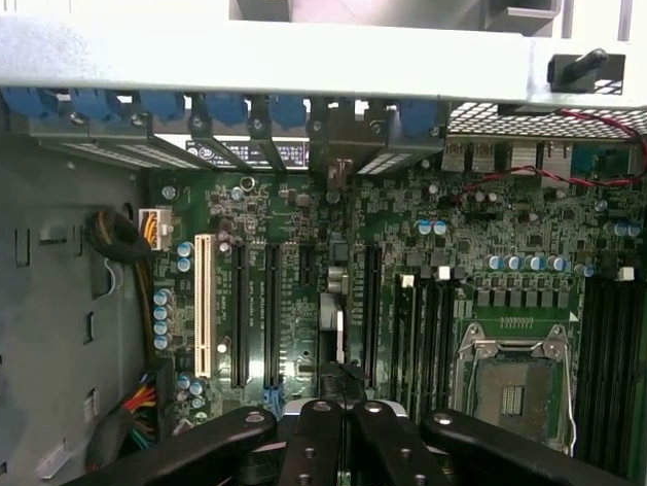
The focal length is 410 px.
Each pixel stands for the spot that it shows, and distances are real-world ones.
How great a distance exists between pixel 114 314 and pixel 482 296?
218mm

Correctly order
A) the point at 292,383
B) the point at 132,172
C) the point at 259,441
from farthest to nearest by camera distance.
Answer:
the point at 292,383, the point at 132,172, the point at 259,441

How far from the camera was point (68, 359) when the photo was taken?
17.6 centimetres

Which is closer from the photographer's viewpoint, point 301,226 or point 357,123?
point 357,123

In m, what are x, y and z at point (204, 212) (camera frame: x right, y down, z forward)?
(-0.073, -0.019, 0.248)

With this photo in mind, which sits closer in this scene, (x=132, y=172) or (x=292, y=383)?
(x=132, y=172)

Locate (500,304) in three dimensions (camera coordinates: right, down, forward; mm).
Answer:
(111, 39, 254)

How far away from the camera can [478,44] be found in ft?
0.326

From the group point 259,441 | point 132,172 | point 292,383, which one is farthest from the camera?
point 292,383

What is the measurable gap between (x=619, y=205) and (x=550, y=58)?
0.207 meters

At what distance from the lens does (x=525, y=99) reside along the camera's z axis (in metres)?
0.102

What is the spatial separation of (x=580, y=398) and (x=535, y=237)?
112 millimetres

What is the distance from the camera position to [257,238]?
25.1cm

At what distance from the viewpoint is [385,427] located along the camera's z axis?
0.096 metres

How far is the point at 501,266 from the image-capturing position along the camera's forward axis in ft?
0.825

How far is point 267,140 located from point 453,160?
0.132 metres

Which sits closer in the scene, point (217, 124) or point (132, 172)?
point (217, 124)

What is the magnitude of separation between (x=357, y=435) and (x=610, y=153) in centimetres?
24.8

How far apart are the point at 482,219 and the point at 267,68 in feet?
0.629

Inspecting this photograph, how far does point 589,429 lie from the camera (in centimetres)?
26.5

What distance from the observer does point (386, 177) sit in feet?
0.823

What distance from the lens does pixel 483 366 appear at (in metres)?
0.260

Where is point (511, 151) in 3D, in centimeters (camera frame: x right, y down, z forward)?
(10.4, -5.1, 22.5)
